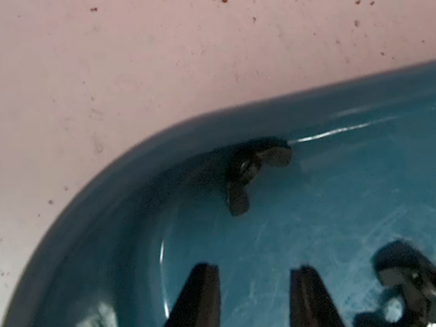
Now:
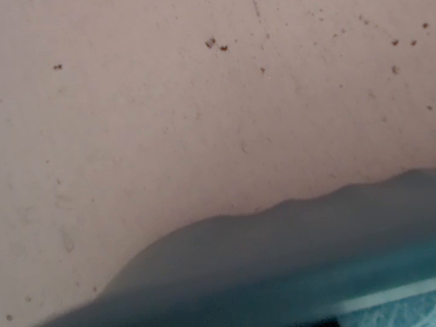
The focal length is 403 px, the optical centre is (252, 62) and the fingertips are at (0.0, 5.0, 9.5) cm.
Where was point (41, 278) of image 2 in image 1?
[76, 173]
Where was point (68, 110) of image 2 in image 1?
[101, 43]
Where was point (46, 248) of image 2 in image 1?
[81, 149]
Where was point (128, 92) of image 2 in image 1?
[148, 31]
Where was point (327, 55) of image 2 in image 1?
[304, 9]
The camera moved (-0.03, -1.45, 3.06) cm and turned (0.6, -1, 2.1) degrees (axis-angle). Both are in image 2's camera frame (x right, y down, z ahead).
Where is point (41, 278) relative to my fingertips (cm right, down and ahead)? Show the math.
Same point in image 1: (76, 173)
Lens distortion: small
With the camera's turn undone = (76, 173) rotated by (-0.6, 1, -2.1) degrees = (88, 183)
Parallax in y = 183 - 278 = -95 px
Pixels from centre = 183 - 62 = 121 px
Depth = (focal length * move down - pixels from centre * move ahead) / parallax = (403 * (-1.45) - 121 * 3.06) / (-95) = (-584.35 - 370.26) / (-95) = -954.61 / (-95) = 10.0 cm
Right of the camera ~ -5.3 cm
Down from the camera ~ 5.0 cm
Offset = (right, down, depth) - fingertips = (-5.3, 5.0, 10.0) - (0.0, 5.0, 9.5) = (-5.3, 0.0, 0.5) cm
Would the fingertips close on that exact spot? no
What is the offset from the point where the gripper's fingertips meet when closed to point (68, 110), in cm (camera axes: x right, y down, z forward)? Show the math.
Same point in image 1: (101, 43)
Lens distortion: small, but non-square pixels can throw off triangulation
Estimated depth ~ 10.7 cm
Right of the camera = (x - centre x) * depth / focal length = (68 - 252) * 10.7 / 403 = -4.9 cm
Down from the camera = (y - centre y) * depth / focal length = (110 - 62) * 10.7 / 403 = 1.3 cm
Offset = (right, down, depth) - fingertips = (-4.9, 1.3, 10.7) - (0.0, 5.0, 9.5) = (-4.9, -3.7, 1.2) cm
Would the fingertips close on that exact spot? no
